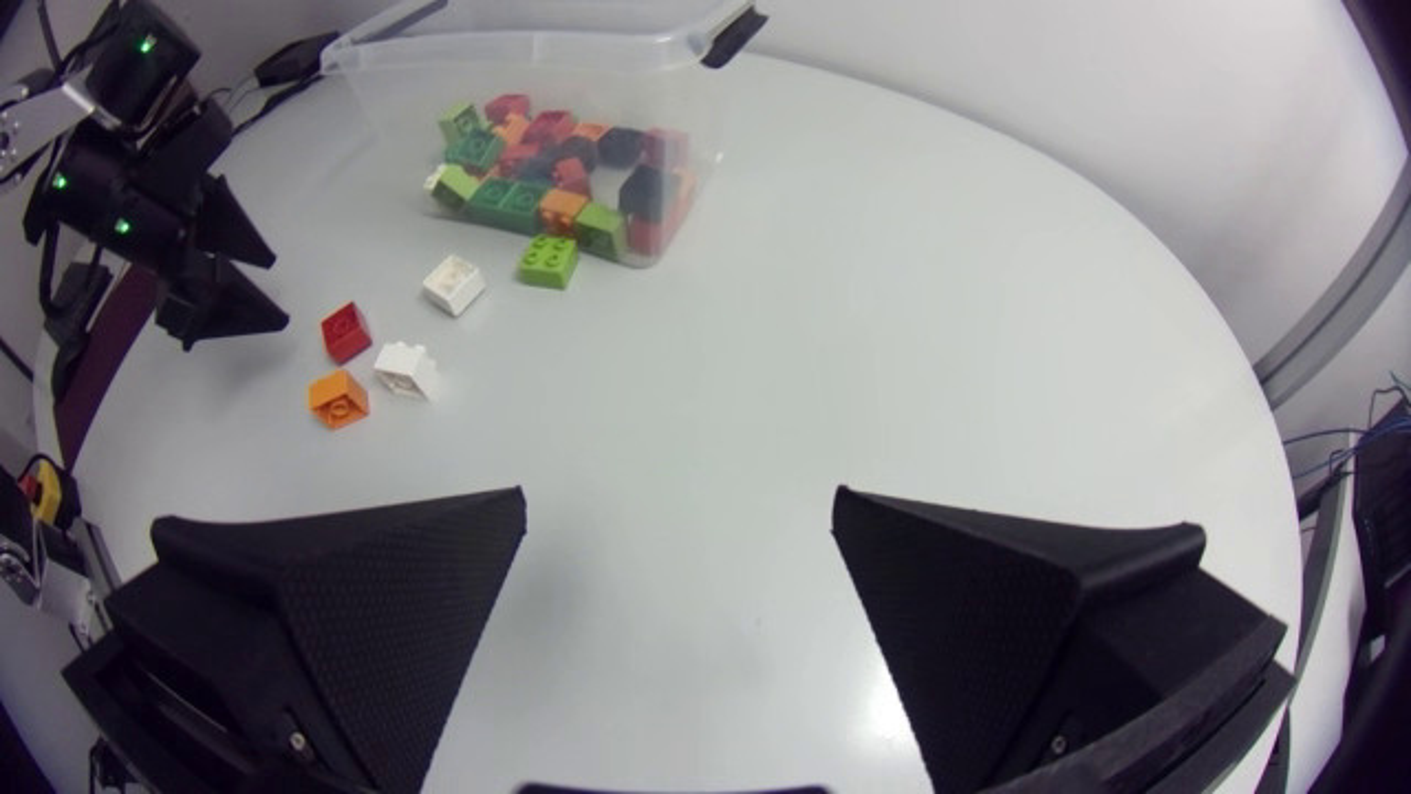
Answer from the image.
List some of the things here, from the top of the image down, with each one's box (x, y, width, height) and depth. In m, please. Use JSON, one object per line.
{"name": "clear plastic bin", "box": [324, 0, 441, 267], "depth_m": 0.245}
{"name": "red toy brick", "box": [483, 95, 48, 31], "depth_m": 0.252}
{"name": "lime green toy brick", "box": [439, 104, 46, 42], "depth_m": 0.271}
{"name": "red toy brick", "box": [523, 110, 55, 36], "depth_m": 0.256}
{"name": "orange toy brick", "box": [492, 115, 37, 31], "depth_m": 0.267}
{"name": "lime green toy brick", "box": [445, 128, 60, 46], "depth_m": 0.293}
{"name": "red toy brick", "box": [642, 128, 46, 42], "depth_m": 0.253}
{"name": "orange toy brick", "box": [553, 159, 38, 39], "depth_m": 0.290}
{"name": "lime green toy brick", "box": [430, 165, 51, 47], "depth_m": 0.338}
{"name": "lime green toy brick", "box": [465, 179, 84, 55], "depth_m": 0.341}
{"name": "orange toy brick", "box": [540, 187, 49, 49], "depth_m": 0.321}
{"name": "lime green toy brick", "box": [573, 203, 55, 57], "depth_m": 0.326}
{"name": "lime green toy brick", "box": [518, 236, 60, 53], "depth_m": 0.321}
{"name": "white toy brick", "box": [423, 256, 62, 62], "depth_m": 0.316}
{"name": "red toy brick", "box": [322, 302, 51, 62], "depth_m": 0.296}
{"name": "white toy brick", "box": [375, 342, 64, 57], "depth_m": 0.267}
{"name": "orange toy brick", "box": [309, 368, 61, 62], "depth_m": 0.264}

